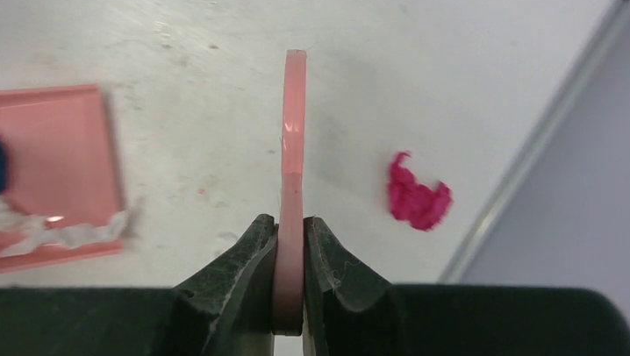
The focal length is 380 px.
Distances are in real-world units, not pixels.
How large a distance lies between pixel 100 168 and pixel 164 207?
0.07 m

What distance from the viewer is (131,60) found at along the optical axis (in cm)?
32.3

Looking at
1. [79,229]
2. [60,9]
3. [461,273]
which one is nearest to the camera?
[60,9]

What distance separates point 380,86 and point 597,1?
0.774ft

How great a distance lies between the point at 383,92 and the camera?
1.199 ft

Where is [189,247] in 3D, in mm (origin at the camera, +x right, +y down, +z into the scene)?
(-121, 67, 360)

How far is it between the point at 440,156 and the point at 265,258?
32.3 cm

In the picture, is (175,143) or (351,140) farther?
(351,140)

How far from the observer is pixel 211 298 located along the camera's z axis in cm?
7.0

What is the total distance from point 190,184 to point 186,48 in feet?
0.40

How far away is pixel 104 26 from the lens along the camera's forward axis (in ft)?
1.03

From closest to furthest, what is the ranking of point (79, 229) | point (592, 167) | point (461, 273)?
point (79, 229), point (592, 167), point (461, 273)

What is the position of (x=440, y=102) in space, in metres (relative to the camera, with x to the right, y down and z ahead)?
(0.122, -0.074, 0.377)

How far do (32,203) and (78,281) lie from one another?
0.08 metres

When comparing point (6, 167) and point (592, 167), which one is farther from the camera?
point (592, 167)

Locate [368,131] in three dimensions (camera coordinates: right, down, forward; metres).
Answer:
(0.051, -0.045, 0.370)

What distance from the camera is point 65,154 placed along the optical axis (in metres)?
0.33

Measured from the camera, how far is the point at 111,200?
1.116 ft

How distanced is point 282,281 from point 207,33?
0.28 metres

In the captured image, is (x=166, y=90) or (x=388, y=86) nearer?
(x=166, y=90)

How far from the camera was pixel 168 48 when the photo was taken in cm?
32.6

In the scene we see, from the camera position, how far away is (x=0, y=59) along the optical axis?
11.99 inches

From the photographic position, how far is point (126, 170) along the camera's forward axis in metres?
0.34
